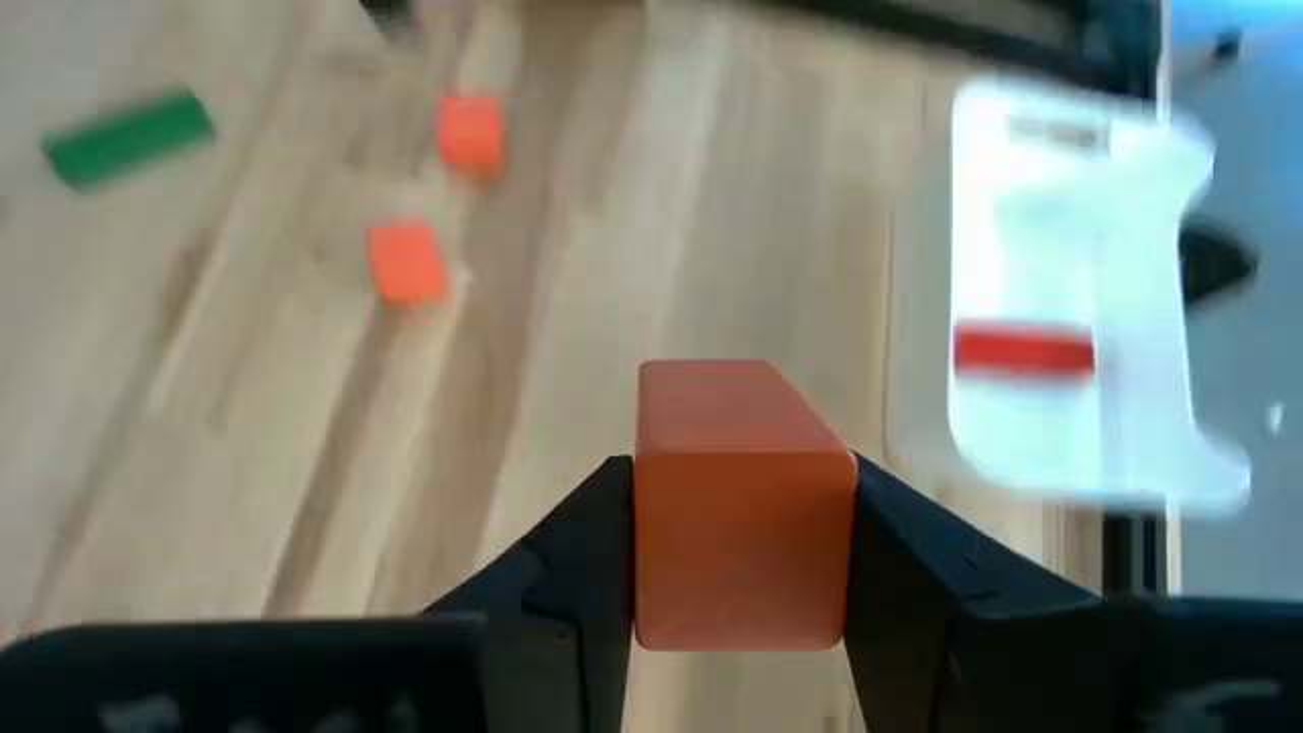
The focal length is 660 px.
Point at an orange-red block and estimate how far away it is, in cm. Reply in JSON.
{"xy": [744, 467], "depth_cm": 8.7}
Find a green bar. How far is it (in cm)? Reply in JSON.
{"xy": [96, 151], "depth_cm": 33.9}
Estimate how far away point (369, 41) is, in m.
0.388
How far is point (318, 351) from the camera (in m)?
0.335
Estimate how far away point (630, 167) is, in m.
0.385
